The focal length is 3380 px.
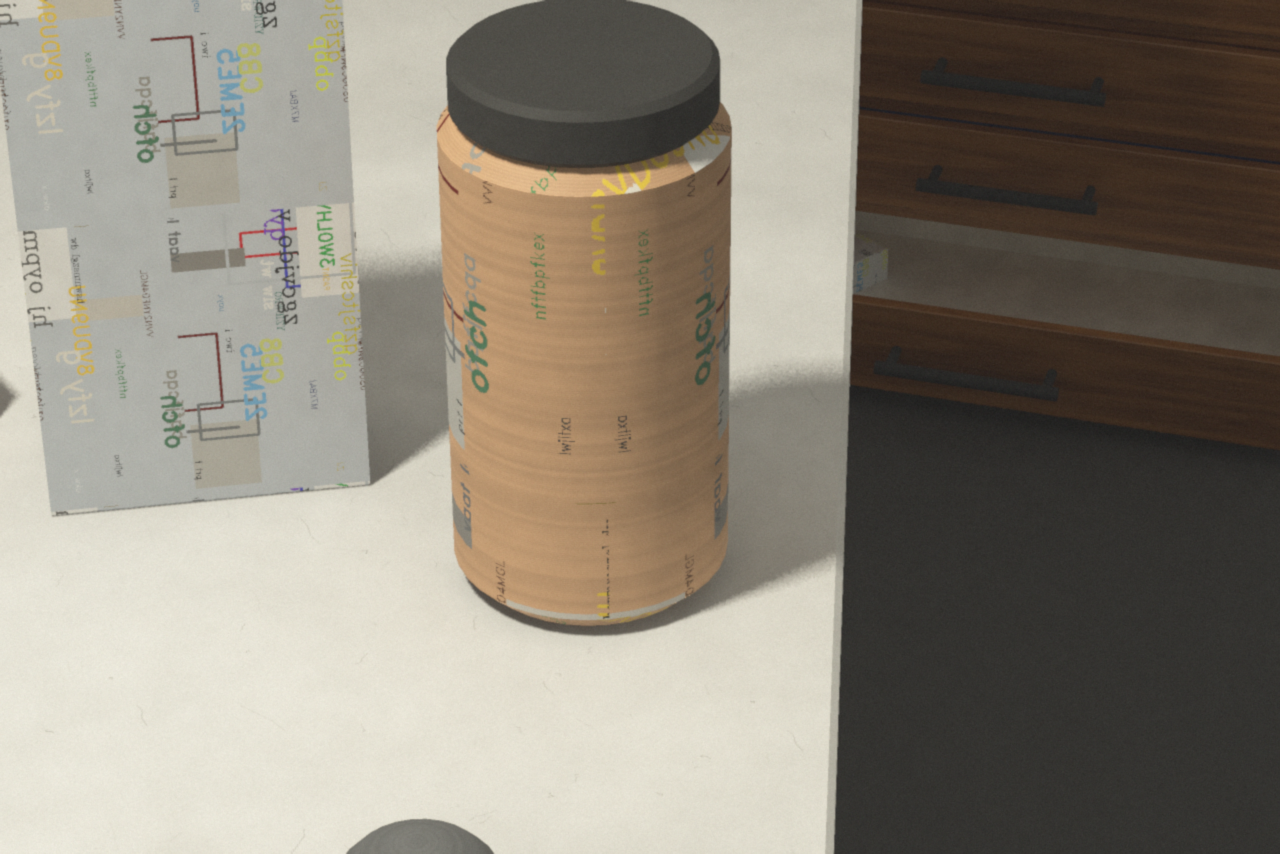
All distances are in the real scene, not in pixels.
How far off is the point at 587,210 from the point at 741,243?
0.24 metres

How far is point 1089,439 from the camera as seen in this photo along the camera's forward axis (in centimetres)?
263.7

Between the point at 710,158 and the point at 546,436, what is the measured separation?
8.1 cm

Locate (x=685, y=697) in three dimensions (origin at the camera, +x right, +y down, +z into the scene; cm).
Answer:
(1.1, 6.7, 84.1)

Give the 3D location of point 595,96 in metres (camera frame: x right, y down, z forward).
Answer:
(-0.010, -0.078, 0.794)

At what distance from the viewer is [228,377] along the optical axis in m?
0.90

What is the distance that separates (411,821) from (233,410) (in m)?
0.20

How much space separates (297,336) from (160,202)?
0.178ft

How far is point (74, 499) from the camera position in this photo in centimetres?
90.9

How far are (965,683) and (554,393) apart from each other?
62.04 inches

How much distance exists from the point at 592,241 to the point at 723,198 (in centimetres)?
3.9

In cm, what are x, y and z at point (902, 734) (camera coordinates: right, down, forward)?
(18.0, 21.1, 231.9)

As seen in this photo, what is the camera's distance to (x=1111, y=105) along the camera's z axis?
103.36 inches

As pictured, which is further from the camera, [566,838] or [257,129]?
[257,129]

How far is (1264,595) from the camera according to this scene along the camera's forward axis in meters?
2.46

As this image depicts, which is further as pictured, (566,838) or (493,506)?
(493,506)

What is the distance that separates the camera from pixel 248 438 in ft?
2.98

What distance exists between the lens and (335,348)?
2.947 feet

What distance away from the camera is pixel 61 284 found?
87.4 centimetres

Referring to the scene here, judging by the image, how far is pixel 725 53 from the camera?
1149 mm
